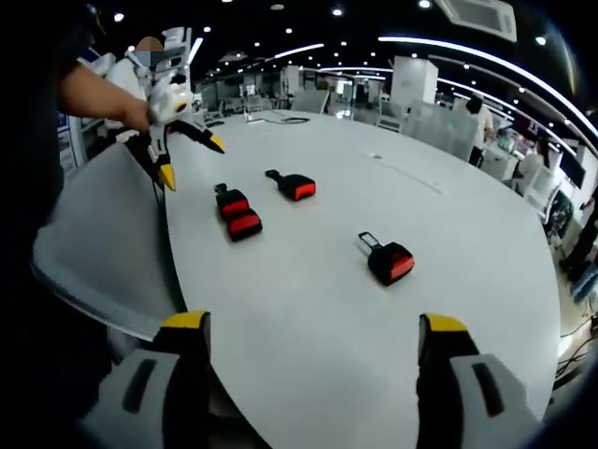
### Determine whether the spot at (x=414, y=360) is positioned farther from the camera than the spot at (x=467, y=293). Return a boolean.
False

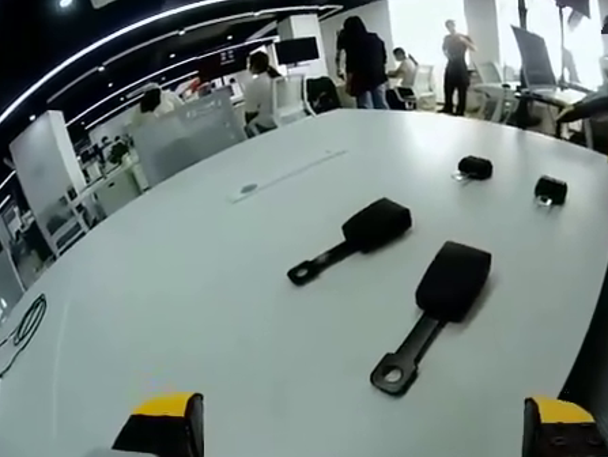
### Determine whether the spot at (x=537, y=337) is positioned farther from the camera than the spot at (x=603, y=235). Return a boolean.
False

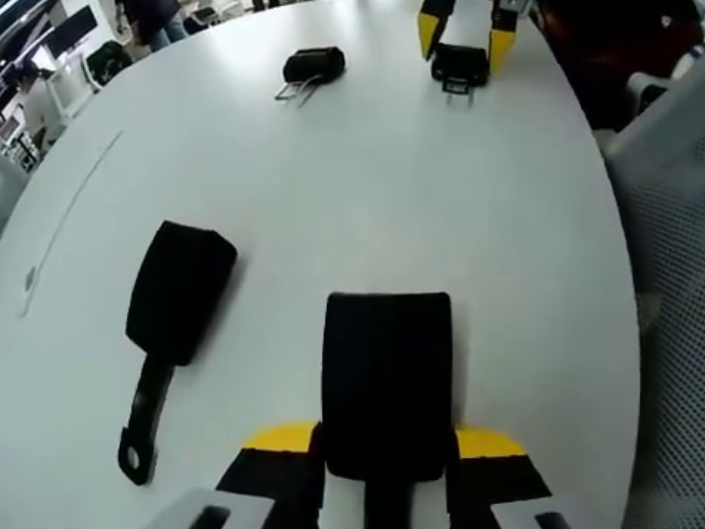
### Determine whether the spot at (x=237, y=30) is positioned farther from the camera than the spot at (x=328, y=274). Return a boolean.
True

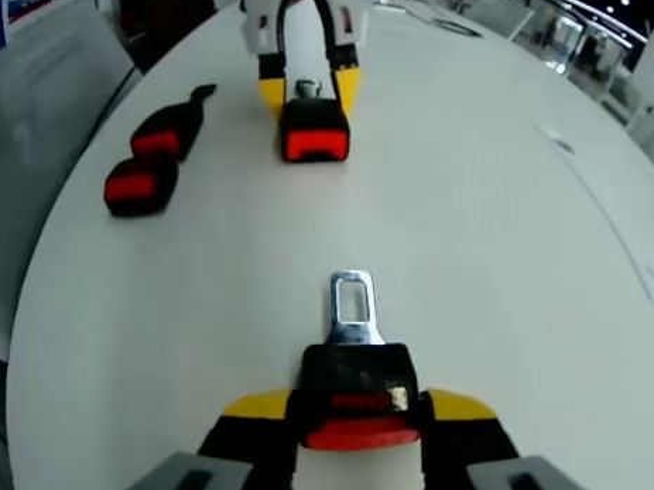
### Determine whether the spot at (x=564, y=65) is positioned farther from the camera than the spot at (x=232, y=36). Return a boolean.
True

